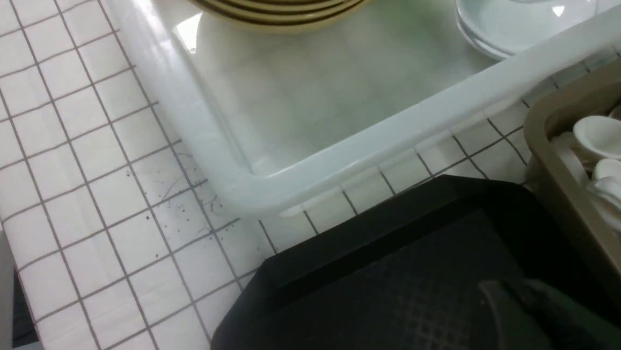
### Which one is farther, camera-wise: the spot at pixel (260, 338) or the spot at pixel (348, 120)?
The spot at pixel (348, 120) is the more distant one.

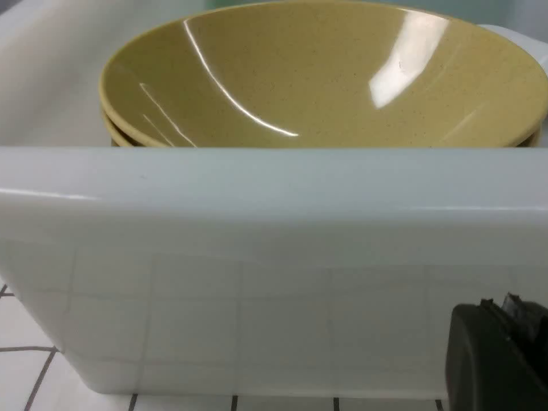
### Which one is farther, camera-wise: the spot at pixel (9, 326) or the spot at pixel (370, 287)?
The spot at pixel (9, 326) is the more distant one.

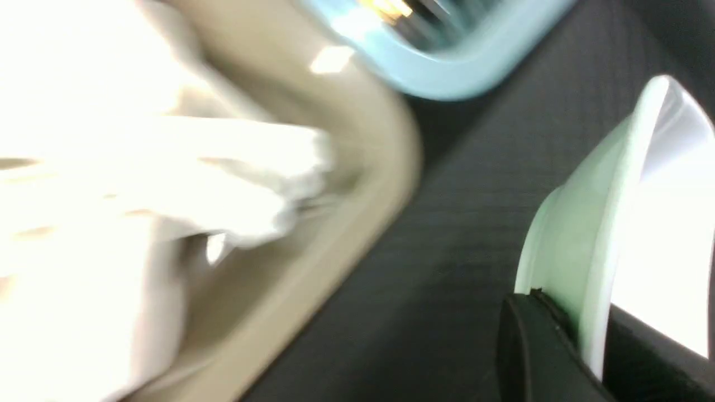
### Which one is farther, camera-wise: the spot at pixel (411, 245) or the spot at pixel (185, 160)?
The spot at pixel (411, 245) is the more distant one.

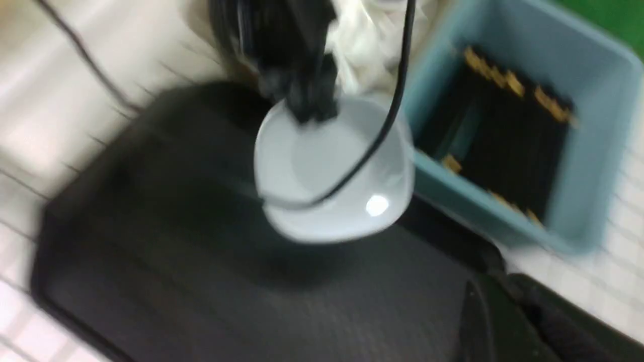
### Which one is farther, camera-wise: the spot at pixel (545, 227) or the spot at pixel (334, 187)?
The spot at pixel (545, 227) is the more distant one.

